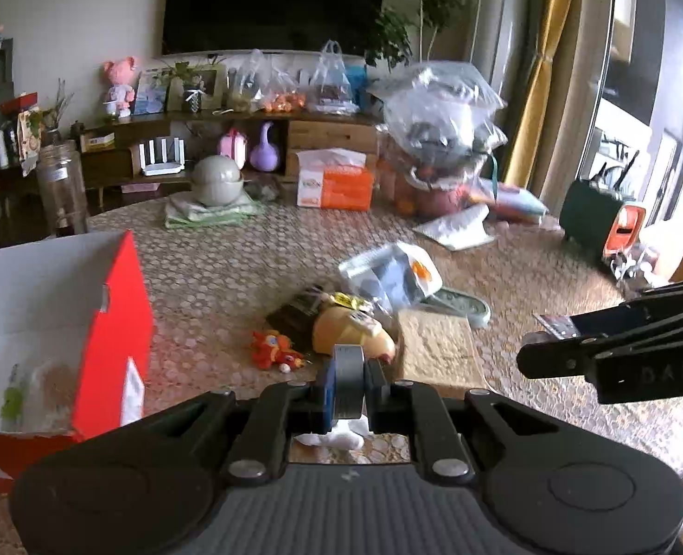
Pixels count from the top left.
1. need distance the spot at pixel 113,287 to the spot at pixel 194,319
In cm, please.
About 13 centimeters apart.
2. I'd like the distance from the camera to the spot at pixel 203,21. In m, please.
Around 1.39 meters.
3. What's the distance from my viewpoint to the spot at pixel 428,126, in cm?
Looks like 53 centimeters.
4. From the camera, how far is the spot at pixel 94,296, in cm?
Maybe 29 centimeters.
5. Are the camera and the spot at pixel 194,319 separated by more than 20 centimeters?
Yep
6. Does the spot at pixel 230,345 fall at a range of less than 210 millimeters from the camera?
Nope
